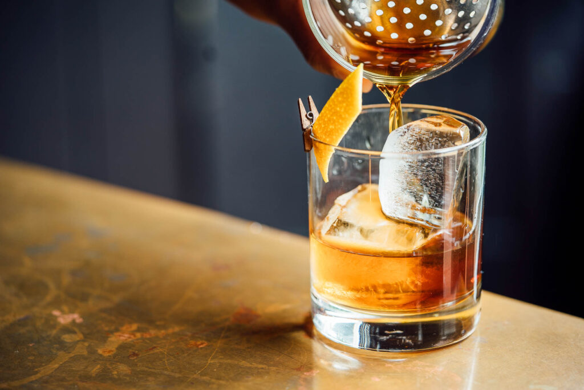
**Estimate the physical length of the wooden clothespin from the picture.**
Maybe 2.7 cm.

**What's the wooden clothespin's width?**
0.7 cm wide.

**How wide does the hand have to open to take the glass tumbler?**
Looks like 8.0 cm.

